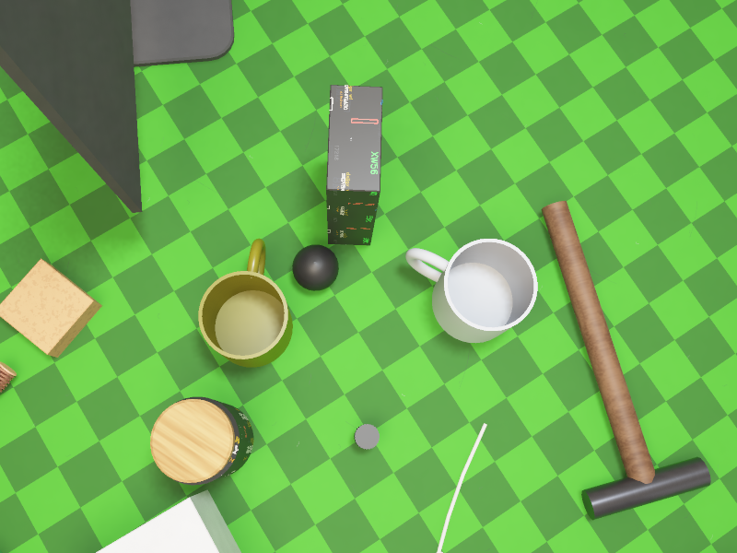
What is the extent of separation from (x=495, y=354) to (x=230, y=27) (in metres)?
0.410

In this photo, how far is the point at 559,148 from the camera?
796 mm

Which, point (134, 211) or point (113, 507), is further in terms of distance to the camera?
point (113, 507)

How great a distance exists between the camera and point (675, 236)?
783 mm

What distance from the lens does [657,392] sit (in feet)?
2.468

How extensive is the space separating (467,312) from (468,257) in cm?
5.4

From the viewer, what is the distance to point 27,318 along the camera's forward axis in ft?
2.339

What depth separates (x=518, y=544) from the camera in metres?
0.720

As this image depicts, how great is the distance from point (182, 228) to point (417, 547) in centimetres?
36.4

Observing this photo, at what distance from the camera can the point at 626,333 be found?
76.2 cm

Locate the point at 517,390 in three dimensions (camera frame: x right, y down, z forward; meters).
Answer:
(0.138, 0.106, 0.747)

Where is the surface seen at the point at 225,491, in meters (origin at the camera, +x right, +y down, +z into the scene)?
(-0.128, 0.192, 0.719)

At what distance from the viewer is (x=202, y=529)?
0.623 metres

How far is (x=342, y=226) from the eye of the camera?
0.701 metres

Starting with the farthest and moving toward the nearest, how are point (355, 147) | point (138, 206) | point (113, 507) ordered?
point (113, 507) → point (138, 206) → point (355, 147)

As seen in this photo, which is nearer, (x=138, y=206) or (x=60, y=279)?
(x=138, y=206)

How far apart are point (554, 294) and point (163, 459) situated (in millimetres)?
389
